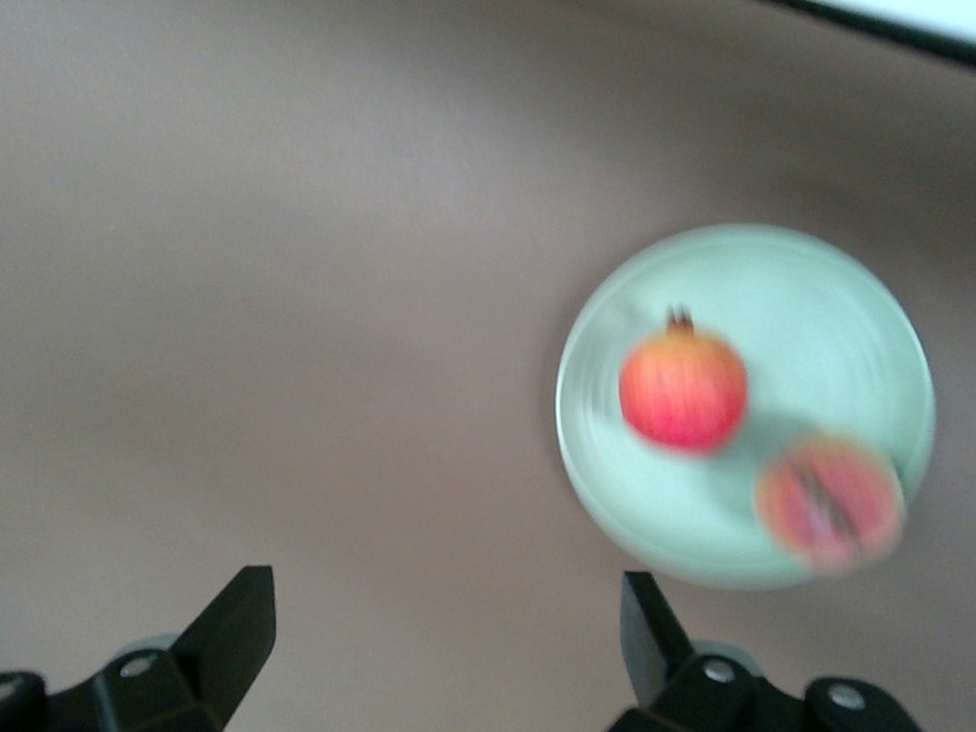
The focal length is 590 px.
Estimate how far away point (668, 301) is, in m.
0.395
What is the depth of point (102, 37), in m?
0.483
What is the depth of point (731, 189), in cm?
38.1
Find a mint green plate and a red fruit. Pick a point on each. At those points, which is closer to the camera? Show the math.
Mint green plate: at (828, 346), depth: about 37.6 cm
Red fruit: at (682, 380), depth: about 31.6 cm
Compare the depths: 31.6 < 37.6
Answer: red fruit
